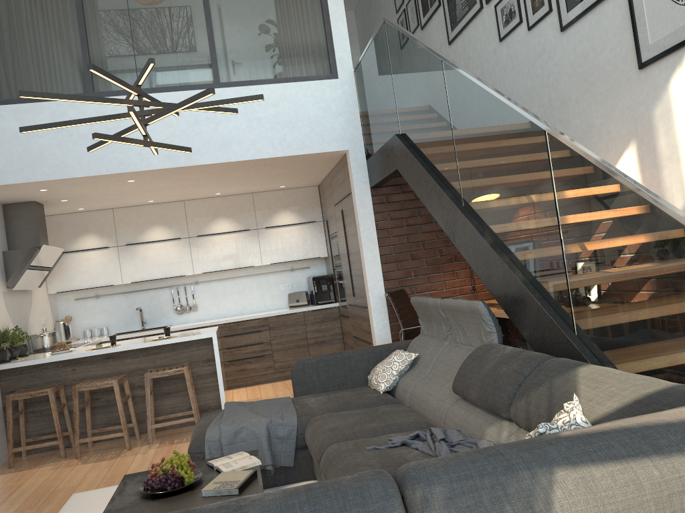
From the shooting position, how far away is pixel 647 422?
1.50 meters

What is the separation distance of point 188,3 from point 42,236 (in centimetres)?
282

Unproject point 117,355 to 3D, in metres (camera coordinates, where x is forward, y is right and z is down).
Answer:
(5.48, -2.08, 0.92)

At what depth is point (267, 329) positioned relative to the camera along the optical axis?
7335 mm

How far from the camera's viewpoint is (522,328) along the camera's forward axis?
3.05 m

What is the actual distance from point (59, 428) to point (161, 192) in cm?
274

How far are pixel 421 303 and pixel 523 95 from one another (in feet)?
7.12

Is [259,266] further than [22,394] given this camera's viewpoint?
Yes

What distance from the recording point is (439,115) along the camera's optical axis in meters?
3.89

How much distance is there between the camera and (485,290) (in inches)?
233

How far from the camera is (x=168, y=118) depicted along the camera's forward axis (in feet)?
17.9

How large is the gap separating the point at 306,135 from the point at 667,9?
10.5 ft

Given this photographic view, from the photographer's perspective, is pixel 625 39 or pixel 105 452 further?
pixel 105 452

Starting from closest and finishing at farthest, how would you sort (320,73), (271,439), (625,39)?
(271,439) < (625,39) < (320,73)

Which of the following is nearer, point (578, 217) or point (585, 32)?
point (578, 217)

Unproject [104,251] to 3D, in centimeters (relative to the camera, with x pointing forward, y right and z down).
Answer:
(727, -292, -6)

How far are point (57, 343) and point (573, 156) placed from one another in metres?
4.87

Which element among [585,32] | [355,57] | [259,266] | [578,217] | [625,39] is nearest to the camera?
[578,217]

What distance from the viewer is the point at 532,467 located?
1.39 meters

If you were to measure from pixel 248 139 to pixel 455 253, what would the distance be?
230cm

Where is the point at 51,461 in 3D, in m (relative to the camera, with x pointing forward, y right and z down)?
(4.98, -2.45, 1.72)

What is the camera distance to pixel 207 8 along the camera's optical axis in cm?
558

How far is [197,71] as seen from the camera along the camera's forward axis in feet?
18.3
